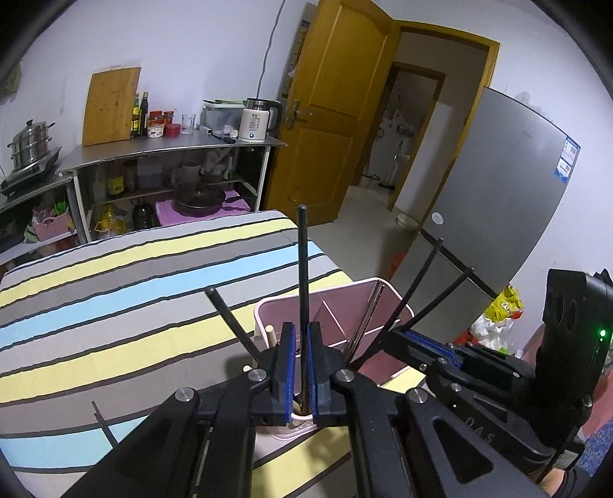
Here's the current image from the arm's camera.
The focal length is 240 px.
Compared with the spot at pixel [203, 274], the spot at pixel [236, 128] is farther from the lens by 75.0 centimeters.
The camera sees the spot at pixel [113, 178] at a depth of 92.0 centimeters.
From the viewpoint of this photo, the spot at pixel [420, 307] is 108.1 centimeters away.
